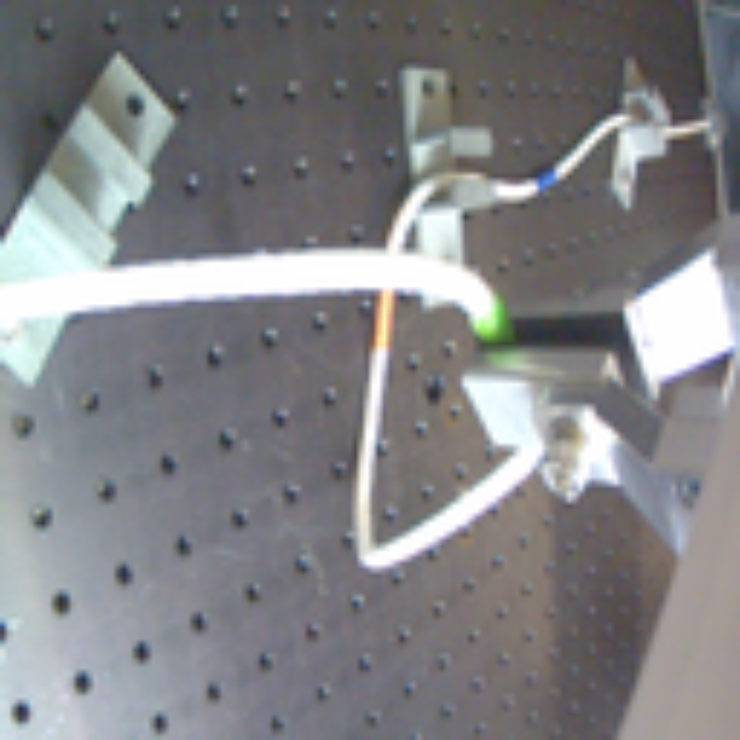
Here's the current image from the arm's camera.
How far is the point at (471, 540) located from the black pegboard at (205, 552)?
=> 15 cm
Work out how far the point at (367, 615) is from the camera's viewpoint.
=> 27 cm
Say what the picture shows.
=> The picture shows white cables and metal brackets against a dark board full of holes.
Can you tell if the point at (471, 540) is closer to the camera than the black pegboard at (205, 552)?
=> no
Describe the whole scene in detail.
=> A dark board covered in a grid of holes fills the background, with several pale metal brackets on it. A thick white cable with a green end comes in from the left, and a thinner white cable with orange and blue bands bends sharply and runs past the brackets toward the upper right. Metal parts and a pale surface take up the right side, and the image is somewhat blurry.
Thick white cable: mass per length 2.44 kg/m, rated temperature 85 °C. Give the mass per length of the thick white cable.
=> 2.44 kg/m
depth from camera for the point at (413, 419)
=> 29 cm
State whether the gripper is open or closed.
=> It isn't clear from this view whether the gripper is open or closed.
